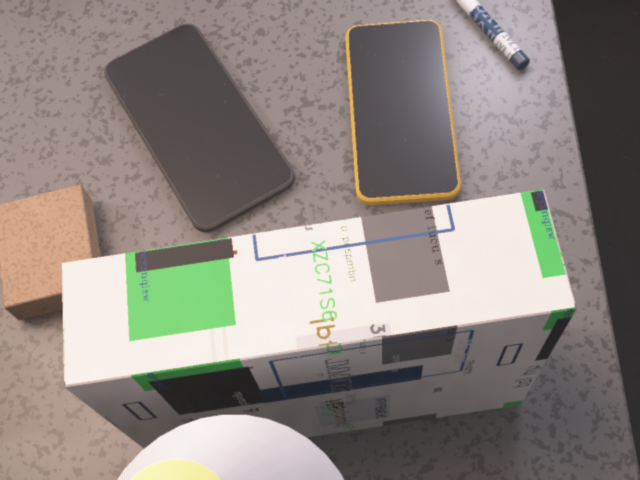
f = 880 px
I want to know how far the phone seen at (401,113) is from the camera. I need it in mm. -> Looks like 605 mm.
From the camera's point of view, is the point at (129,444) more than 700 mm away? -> no
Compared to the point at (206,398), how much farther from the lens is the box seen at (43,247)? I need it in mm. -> The box seen at (43,247) sits 145 mm further back.
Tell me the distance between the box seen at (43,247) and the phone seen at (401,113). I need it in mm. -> Roughly 254 mm in a straight line.
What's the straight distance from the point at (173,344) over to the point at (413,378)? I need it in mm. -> The distance is about 127 mm.
